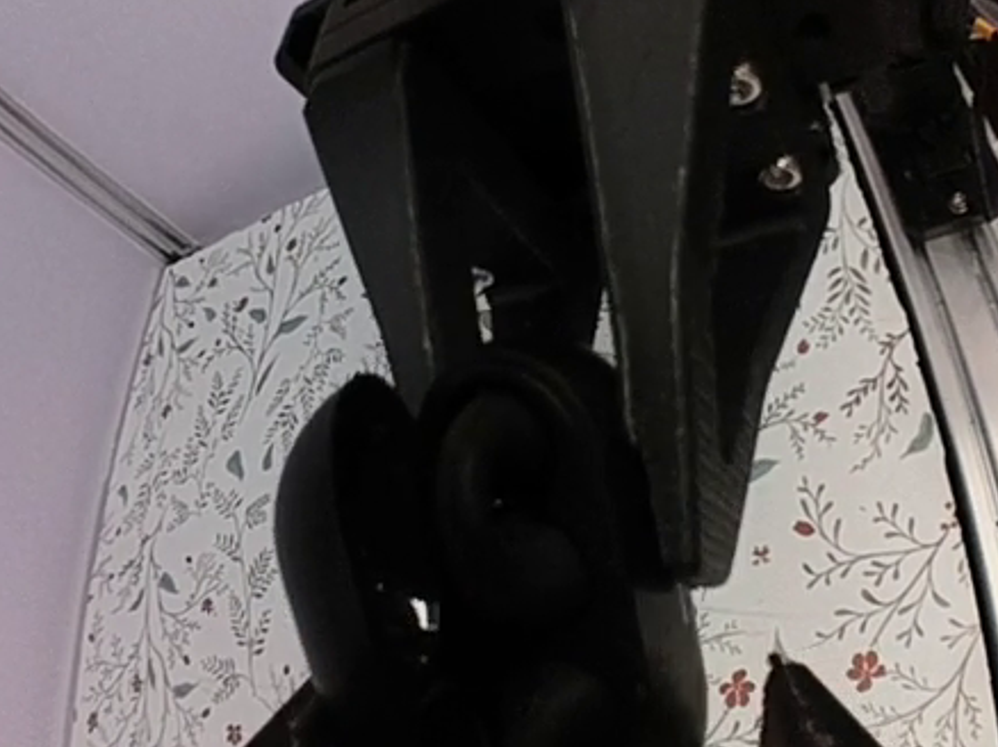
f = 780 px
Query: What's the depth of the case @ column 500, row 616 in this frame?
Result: 0.077 m
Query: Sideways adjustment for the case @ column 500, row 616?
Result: left by 0.007 m
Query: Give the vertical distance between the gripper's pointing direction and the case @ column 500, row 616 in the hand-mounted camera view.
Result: up by 0.025 m
